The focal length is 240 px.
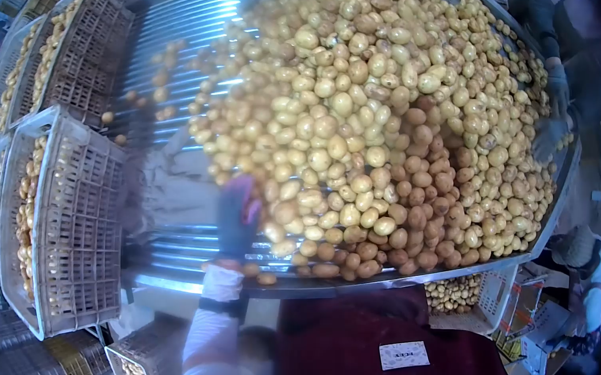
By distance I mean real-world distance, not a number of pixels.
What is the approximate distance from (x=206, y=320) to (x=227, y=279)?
89mm

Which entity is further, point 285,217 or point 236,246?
point 285,217

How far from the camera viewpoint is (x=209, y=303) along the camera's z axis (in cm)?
38.2

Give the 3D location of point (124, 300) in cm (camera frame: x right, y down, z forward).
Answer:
(-60.5, 41.3, 62.3)

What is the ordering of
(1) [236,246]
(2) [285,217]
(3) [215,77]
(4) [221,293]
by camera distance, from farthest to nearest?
(3) [215,77] → (2) [285,217] → (1) [236,246] → (4) [221,293]

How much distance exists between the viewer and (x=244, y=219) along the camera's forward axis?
1.479 feet

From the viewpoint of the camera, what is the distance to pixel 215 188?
523 millimetres

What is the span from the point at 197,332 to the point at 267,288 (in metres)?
0.183

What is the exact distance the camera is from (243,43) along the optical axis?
546 mm

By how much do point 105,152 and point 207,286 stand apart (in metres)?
0.418

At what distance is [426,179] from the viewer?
47.2 centimetres

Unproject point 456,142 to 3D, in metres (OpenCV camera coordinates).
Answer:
(0.367, -0.100, 0.480)

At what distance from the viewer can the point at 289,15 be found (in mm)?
469

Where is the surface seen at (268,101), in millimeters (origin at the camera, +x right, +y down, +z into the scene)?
(-68, -184, 498)

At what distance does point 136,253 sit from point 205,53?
0.576 meters

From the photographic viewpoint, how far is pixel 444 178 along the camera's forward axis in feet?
1.527

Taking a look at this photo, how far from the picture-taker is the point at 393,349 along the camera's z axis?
0.819ft

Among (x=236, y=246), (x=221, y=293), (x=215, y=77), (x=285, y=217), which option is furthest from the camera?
(x=215, y=77)

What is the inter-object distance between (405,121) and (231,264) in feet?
1.474

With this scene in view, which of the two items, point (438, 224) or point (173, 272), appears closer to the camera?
point (438, 224)

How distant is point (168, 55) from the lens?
550mm

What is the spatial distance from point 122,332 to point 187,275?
185.1 centimetres

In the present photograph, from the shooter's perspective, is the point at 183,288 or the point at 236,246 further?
the point at 183,288
